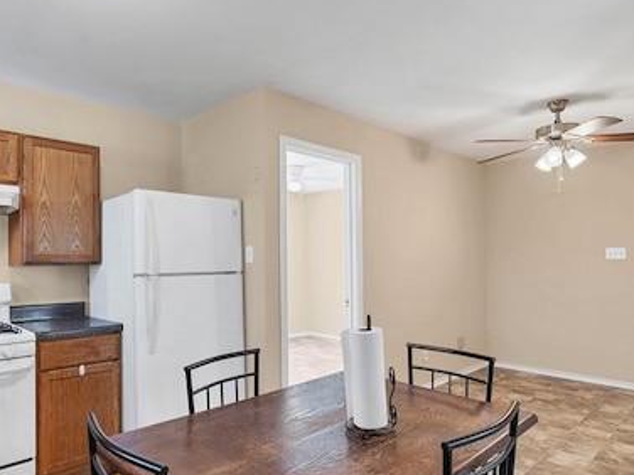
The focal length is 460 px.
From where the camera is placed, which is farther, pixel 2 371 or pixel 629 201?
pixel 629 201

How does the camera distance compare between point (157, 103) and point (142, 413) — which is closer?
point (142, 413)

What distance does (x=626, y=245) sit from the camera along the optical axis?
473 centimetres

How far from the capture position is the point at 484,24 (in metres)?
2.42

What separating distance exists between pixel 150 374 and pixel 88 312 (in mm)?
857

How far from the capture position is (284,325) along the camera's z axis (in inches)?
124

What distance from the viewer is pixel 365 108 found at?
3.63 m

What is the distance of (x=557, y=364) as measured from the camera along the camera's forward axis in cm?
510

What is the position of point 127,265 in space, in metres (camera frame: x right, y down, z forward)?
(-1.18, 0.17, 2.72)

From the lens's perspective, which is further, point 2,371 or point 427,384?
point 427,384

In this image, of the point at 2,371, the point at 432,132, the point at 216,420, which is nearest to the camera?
the point at 216,420

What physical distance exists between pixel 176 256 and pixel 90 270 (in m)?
0.82

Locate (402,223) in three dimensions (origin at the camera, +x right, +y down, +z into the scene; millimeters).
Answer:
(766, -122, 4325)

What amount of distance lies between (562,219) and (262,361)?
3.75 metres

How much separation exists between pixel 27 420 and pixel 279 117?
2367 mm

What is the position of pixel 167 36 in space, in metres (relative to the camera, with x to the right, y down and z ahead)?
(-0.79, -1.04, 2.37)

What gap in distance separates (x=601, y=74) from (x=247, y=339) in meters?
2.85

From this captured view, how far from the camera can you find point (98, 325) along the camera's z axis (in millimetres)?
2659

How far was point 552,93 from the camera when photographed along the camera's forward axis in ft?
11.1

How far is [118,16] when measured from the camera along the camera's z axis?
216 cm

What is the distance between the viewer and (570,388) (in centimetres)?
468

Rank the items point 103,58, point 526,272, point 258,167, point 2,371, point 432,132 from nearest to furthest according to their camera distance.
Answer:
point 2,371 < point 103,58 < point 258,167 < point 432,132 < point 526,272

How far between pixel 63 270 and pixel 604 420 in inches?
169
